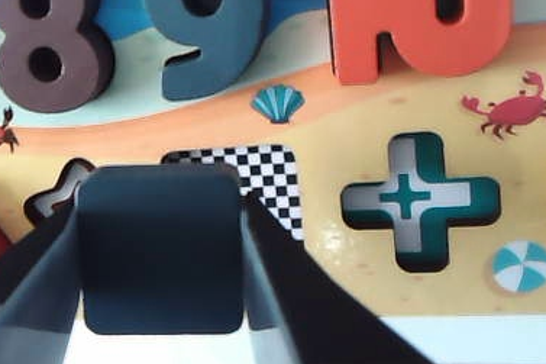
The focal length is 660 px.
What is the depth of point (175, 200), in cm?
11.7
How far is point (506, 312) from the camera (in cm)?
16.0
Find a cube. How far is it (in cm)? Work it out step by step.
Location: (161, 247)
Edges: (158, 166), (161, 334)
Apparent span = √((161 - 158)² + (334 - 166)²) = 168 px
Real span ≈ 3.1 cm
Depth = focal length × real span / apparent span = 660 × 3.1 / 168 = 12.2 cm
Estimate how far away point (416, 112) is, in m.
0.153
